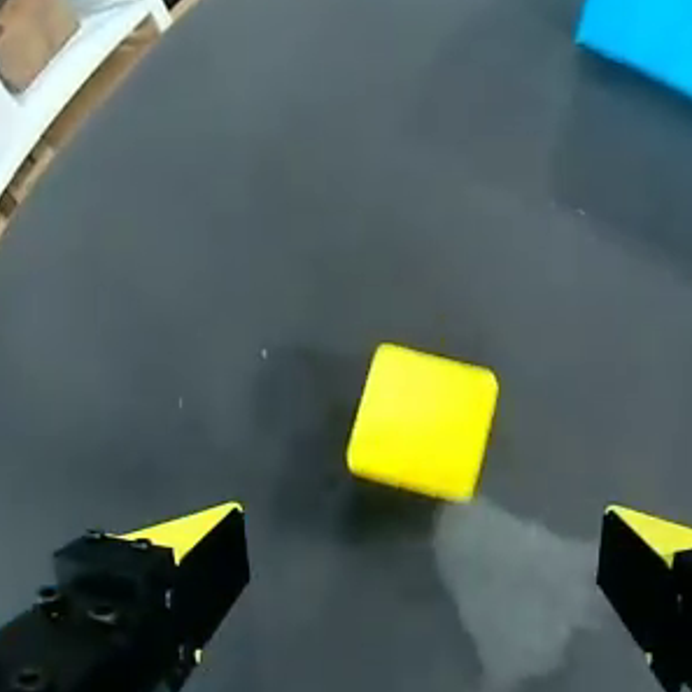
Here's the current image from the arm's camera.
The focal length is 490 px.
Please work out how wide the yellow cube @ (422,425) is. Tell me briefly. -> The real width of the yellow cube @ (422,425) is roughly 1.2 inches.
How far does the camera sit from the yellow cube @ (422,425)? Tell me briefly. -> The yellow cube @ (422,425) is at a depth of 4.5 inches.
